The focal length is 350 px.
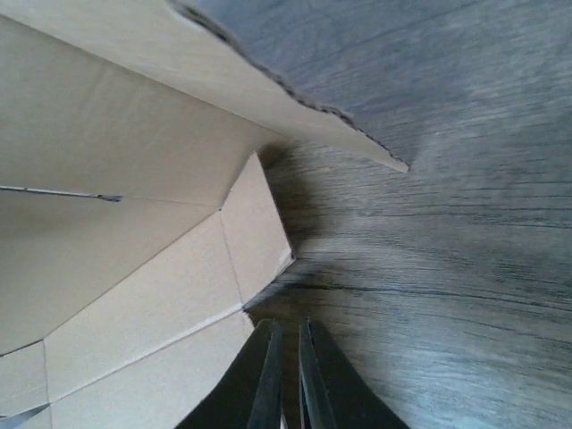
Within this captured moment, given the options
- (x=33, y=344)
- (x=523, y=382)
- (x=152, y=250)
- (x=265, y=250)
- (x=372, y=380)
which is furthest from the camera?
(x=33, y=344)

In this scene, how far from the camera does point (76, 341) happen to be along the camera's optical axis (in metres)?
0.29

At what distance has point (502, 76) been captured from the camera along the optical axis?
0.12 m

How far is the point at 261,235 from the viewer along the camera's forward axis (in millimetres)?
164

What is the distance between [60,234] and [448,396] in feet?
0.58

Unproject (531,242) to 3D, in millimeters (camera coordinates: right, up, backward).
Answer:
(81, -9, -113)

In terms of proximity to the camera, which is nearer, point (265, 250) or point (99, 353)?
point (265, 250)

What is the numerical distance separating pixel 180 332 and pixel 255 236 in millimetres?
91

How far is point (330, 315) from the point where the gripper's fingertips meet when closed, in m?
0.06

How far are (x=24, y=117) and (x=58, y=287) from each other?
162 mm

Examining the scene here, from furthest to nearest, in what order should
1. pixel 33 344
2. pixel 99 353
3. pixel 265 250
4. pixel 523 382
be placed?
pixel 33 344, pixel 99 353, pixel 265 250, pixel 523 382

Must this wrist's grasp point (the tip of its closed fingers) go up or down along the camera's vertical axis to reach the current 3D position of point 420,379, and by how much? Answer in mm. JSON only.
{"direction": "down", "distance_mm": 27}

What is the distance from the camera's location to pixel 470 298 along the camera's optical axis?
4.77 inches

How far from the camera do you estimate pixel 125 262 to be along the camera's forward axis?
0.741 ft

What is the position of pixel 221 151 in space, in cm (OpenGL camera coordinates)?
(-2.8, 2.8, -15.7)

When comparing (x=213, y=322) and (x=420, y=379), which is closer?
(x=420, y=379)

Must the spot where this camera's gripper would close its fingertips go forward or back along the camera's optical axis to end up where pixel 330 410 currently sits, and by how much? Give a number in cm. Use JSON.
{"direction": "back", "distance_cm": 3.9}

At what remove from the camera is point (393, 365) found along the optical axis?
0.440 feet

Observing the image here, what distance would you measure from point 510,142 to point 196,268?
0.557ft

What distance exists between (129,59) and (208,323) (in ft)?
0.49

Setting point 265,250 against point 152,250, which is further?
point 152,250

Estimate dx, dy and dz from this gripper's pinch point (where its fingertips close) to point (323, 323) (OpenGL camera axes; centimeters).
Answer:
(1.6, -1.4, -6.0)

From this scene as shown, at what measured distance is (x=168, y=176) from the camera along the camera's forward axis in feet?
0.51

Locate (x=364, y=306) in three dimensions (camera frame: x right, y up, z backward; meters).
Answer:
(0.033, -0.038, -0.144)

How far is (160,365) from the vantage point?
221mm

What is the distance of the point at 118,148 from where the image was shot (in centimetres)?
12.7

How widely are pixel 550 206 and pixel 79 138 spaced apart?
15.5 centimetres
